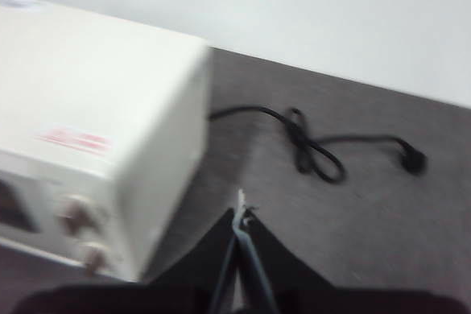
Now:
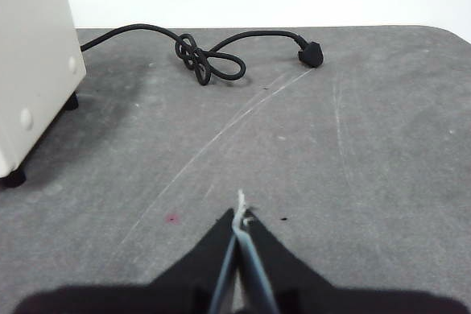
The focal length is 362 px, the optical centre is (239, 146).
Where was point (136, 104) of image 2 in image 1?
[239, 188]
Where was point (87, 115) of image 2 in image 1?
[198, 190]
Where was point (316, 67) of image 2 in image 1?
[416, 175]
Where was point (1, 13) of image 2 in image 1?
[160, 171]
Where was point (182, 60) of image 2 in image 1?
[288, 126]
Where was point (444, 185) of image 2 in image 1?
out of view
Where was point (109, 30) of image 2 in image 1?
[228, 54]
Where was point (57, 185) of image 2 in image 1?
hidden
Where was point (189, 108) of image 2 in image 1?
[283, 205]
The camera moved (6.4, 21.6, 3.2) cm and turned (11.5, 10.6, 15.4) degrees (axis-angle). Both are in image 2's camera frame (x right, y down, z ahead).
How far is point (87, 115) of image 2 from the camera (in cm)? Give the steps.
In image 1: (198, 190)
Lens distortion: small
Without the rotation = (198, 190) rotated by (-11.5, -10.6, -15.4) degrees = (150, 289)
Shift in y = 289 - 115 = 174 px
Pixels from centre = 289 - 146 = 143 px
Depth = (focal length × move down - pixels from centre × move ahead) / shift = (362 × 21.6 - 143 × 3.2) / 174 = (7819.2 - 457.6) / 174 = 7361.6 / 174 = 42.3 cm
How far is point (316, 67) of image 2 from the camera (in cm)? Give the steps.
In image 1: (416, 175)
Lens distortion: small
Without the rotation = (416, 175) rotated by (-11.5, -10.6, -15.4) degrees = (353, 207)
Shift in y = 207 - 67 = 140 px
Pixels from centre = 207 - 146 = 61 px
Depth = (focal length × move down - pixels from centre × move ahead) / shift = (362 × 21.6 - 61 × 3.2) / 140 = (7819.2 - 195.2) / 140 = 7624 / 140 = 54.5 cm
